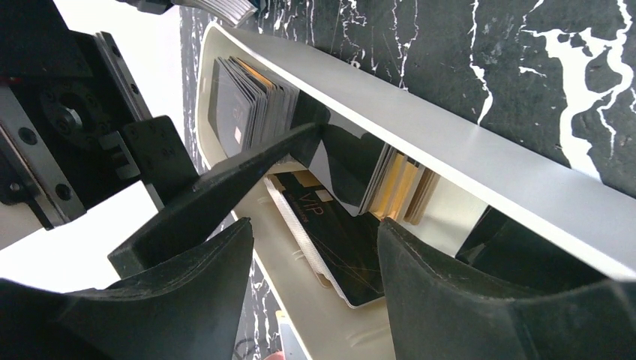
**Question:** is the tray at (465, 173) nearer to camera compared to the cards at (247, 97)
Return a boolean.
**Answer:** True

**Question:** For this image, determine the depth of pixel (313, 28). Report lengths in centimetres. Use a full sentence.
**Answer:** Looking through the camera, pixel (313, 28) is about 26.5 centimetres away.

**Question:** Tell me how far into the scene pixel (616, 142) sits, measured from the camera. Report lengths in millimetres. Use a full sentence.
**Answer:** From the viewpoint of this photo, pixel (616, 142) is 112 millimetres away.

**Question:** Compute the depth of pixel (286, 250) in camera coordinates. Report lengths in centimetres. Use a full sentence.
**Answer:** The range from the camera to pixel (286, 250) is 18.9 centimetres.

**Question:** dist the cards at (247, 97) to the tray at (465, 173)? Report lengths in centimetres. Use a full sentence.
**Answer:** The straight-line distance between the cards at (247, 97) and the tray at (465, 173) is 15.6 centimetres.

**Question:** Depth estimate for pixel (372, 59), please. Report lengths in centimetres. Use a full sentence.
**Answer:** The estimated depth of pixel (372, 59) from the camera is 21.1 centimetres.

